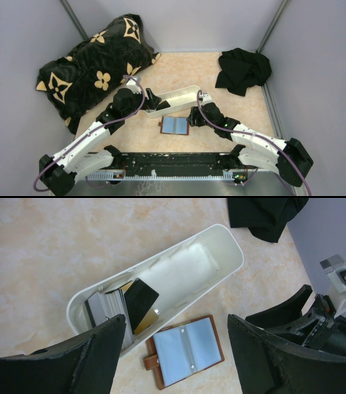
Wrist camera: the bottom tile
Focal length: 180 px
### Is the white tray at 191,269 located at the right of the gripper, in this picture?
[A] No [B] Yes
[B]

### Would moving the gripper 44 centimetres in its pointing direction leave it still before the white tray at 191,269?
[A] Yes [B] No
[B]

